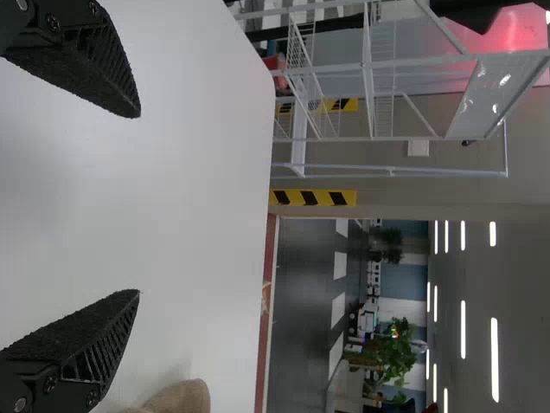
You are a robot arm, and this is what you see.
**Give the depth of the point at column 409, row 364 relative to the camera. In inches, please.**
Roughly 331.5 inches.

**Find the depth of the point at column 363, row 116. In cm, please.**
Close to 221.1 centimeters.

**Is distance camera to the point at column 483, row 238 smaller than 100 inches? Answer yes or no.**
no

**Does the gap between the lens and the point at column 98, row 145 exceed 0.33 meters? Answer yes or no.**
no

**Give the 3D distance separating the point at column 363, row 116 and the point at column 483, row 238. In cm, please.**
Roughly 520.9 centimeters.

